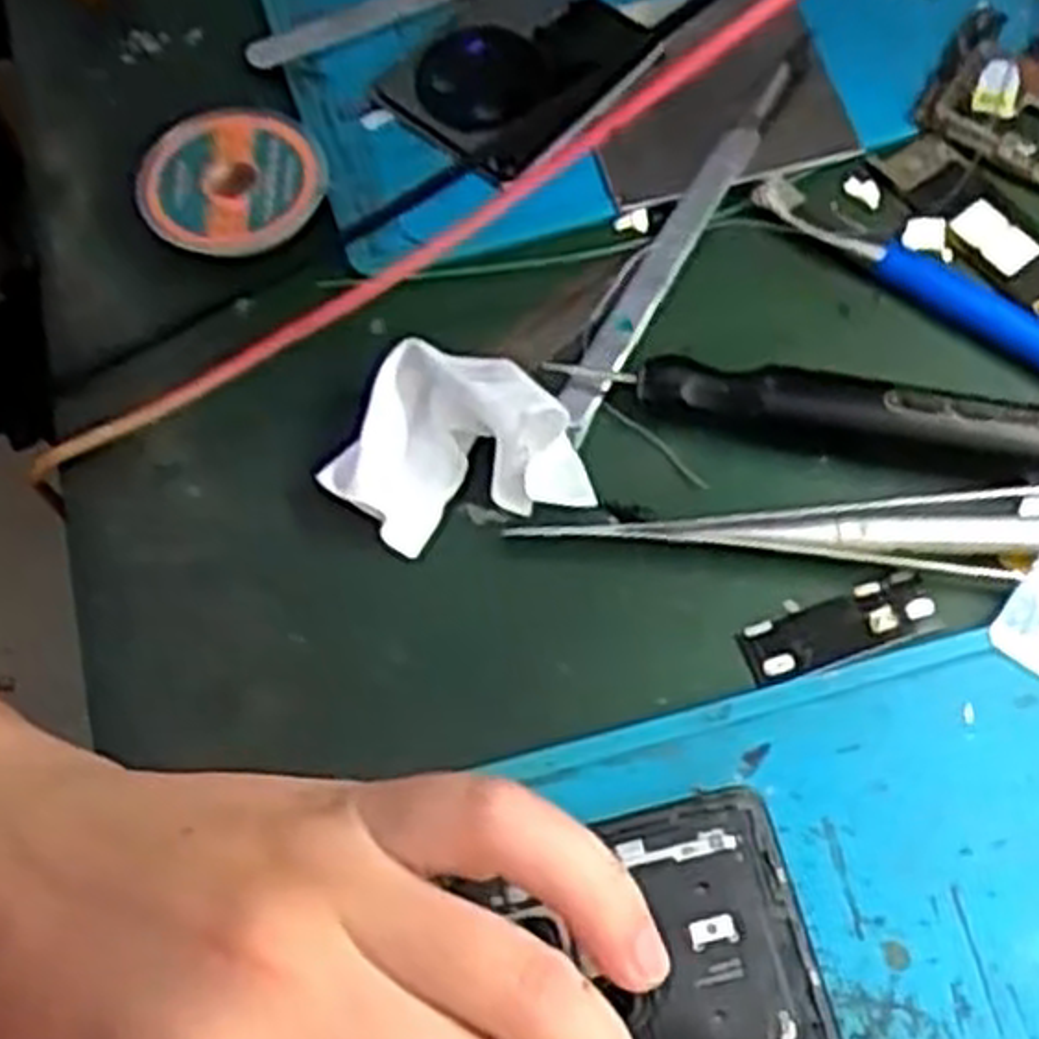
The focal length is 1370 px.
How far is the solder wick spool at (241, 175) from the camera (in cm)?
33.9
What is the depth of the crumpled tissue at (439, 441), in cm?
30.9
